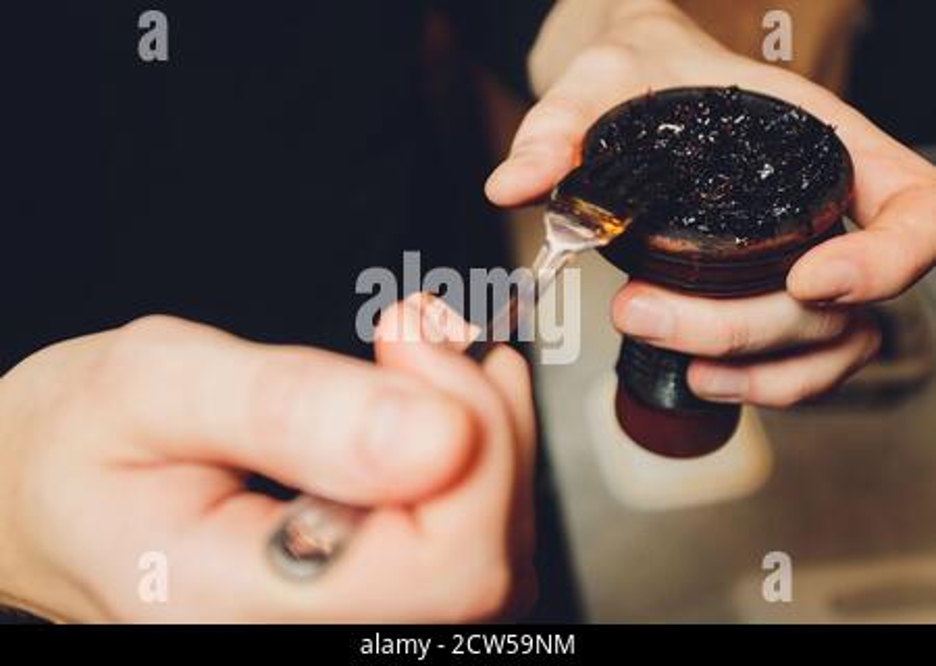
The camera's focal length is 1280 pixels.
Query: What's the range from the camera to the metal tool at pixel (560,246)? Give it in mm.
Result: roughly 358 mm
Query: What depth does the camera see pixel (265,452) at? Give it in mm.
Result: roughly 295 mm
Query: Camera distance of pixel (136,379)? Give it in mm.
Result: roughly 311 mm
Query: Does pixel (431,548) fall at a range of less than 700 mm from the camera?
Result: yes
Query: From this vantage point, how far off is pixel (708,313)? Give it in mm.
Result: roughly 377 mm
